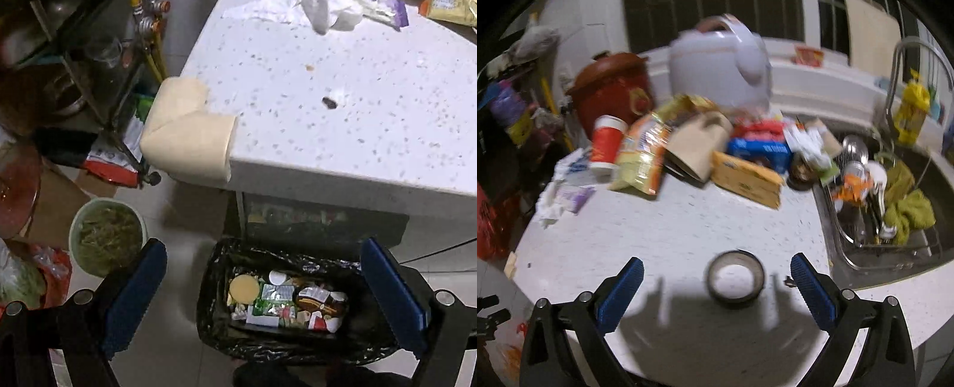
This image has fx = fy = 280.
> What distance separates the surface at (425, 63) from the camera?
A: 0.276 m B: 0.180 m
B
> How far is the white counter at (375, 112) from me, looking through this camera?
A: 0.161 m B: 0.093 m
A
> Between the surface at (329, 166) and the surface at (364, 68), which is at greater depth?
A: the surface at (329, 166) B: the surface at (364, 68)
B
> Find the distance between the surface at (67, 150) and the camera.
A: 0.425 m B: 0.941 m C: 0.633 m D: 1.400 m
B
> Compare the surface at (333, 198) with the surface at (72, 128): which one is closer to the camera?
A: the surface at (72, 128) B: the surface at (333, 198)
B
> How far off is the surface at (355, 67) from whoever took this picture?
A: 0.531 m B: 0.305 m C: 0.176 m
C
